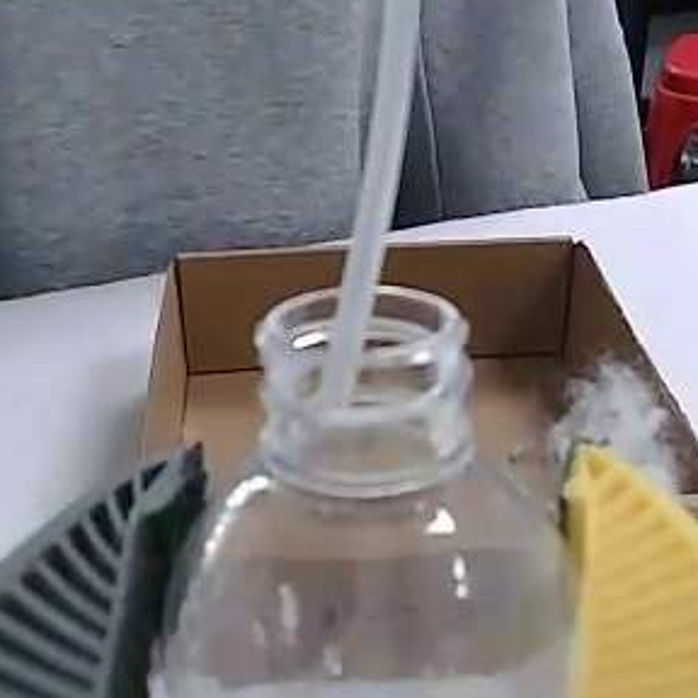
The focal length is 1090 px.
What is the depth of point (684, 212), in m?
0.550
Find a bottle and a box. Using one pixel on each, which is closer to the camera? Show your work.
Bottle: pixel (374, 611), depth ≈ 10.4 cm
Box: pixel (546, 318), depth ≈ 45.0 cm
Comparison: 10.4 < 45.0
Closer: bottle
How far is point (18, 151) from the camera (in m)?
0.494
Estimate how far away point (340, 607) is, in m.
0.104
